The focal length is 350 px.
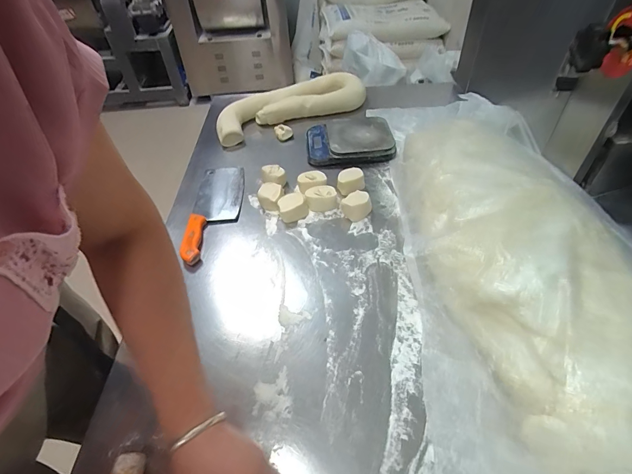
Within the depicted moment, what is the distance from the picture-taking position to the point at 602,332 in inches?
15.21

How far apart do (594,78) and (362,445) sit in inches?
26.06

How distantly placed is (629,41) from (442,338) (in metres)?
0.525

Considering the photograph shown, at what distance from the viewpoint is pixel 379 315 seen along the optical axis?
20.52 inches

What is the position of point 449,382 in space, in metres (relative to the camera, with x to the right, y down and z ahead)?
(0.168, 0.183, 0.438)

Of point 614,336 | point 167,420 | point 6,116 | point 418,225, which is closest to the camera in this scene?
point 6,116

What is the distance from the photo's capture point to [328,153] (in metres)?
0.817

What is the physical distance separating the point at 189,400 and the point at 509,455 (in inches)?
13.46

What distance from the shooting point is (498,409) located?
1.309ft

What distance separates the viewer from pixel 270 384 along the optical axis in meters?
0.454

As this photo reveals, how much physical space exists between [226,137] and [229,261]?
0.382m

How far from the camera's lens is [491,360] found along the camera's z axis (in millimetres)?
428

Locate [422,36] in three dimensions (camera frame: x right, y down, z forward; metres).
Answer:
(0.706, -1.335, 2.315)

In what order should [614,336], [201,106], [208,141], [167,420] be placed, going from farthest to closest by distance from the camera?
[201,106]
[208,141]
[614,336]
[167,420]

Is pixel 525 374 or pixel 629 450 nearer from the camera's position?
pixel 629 450

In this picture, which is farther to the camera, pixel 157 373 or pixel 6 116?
pixel 157 373

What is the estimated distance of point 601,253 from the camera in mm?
461

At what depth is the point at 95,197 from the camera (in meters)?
0.292

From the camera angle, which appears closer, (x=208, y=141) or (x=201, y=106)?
(x=208, y=141)

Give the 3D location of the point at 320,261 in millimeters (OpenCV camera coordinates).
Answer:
(8, 42, 598)

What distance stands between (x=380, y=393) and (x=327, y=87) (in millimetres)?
862

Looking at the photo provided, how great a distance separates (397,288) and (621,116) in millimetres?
459

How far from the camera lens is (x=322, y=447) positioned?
402 millimetres
